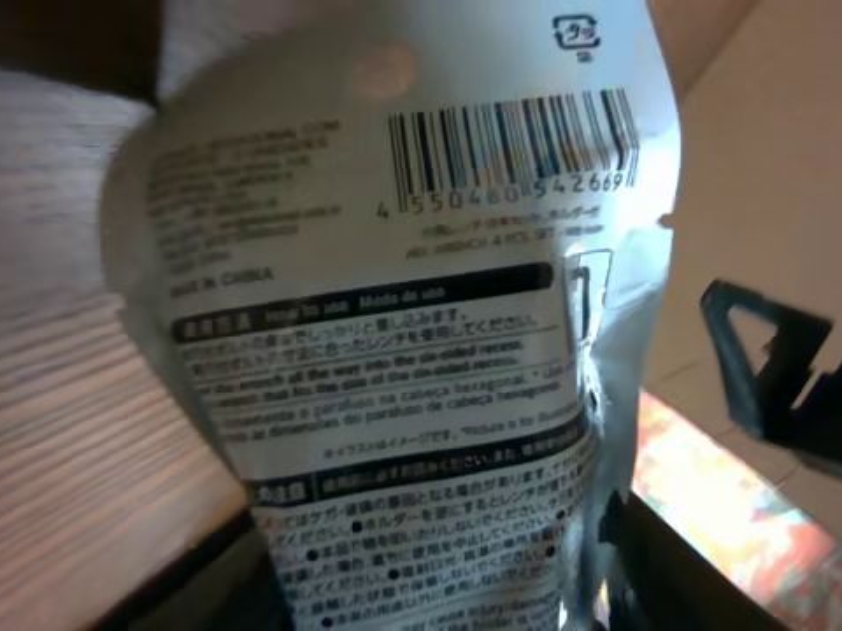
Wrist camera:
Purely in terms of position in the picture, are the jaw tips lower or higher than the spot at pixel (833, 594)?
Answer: The jaw tips are higher in the picture.
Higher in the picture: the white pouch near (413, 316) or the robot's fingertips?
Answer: The white pouch near (413, 316) is higher in the picture.
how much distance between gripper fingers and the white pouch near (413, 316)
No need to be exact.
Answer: 0.05 m, roughly.
